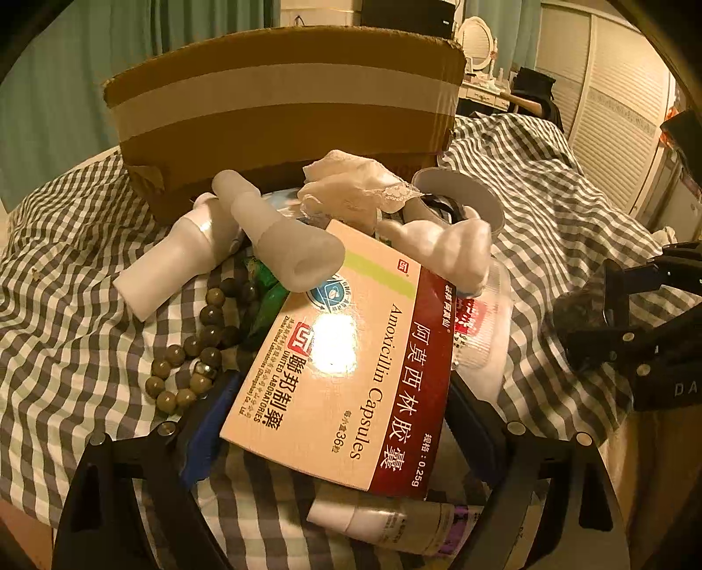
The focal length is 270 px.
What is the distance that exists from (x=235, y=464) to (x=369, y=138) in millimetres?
222

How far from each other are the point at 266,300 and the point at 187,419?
0.077m

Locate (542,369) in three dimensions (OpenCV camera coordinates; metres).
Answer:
(0.127, 0.044, 0.130)

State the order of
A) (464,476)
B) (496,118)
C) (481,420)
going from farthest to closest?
(496,118) → (464,476) → (481,420)

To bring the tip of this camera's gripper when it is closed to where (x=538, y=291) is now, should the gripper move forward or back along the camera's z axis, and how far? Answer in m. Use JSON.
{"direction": "forward", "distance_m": 0.028}

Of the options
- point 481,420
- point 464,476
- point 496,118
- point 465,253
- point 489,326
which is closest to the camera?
point 481,420

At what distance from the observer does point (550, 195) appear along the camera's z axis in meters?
0.250

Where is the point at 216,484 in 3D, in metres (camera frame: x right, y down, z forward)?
(-0.055, 0.082, 0.090)

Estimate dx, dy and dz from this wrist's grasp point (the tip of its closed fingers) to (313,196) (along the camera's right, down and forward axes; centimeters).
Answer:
(-1.4, -9.1, 0.9)

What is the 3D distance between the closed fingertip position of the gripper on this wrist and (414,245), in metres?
0.074

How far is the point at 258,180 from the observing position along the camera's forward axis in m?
0.185

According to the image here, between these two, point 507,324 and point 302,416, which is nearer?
point 302,416

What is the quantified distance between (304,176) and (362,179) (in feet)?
0.270

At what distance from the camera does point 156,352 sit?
12.8 centimetres

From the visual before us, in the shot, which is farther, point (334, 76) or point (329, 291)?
point (334, 76)

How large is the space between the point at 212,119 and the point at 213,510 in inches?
8.66

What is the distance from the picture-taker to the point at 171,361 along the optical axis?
12.4 centimetres

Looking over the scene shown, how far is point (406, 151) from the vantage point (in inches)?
7.68

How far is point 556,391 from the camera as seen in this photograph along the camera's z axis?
0.120 metres

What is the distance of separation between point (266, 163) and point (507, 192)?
0.275 m

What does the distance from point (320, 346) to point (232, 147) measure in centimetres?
15.4

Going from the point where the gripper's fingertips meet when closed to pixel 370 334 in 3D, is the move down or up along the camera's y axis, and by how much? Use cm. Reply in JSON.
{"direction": "up", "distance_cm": 2.2}

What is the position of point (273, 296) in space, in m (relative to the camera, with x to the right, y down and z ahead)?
(-0.034, -0.002, 0.135)

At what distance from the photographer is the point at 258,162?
6.74 inches

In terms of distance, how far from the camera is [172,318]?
5.53 inches

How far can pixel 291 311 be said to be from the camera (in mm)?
94

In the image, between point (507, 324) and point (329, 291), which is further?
point (507, 324)
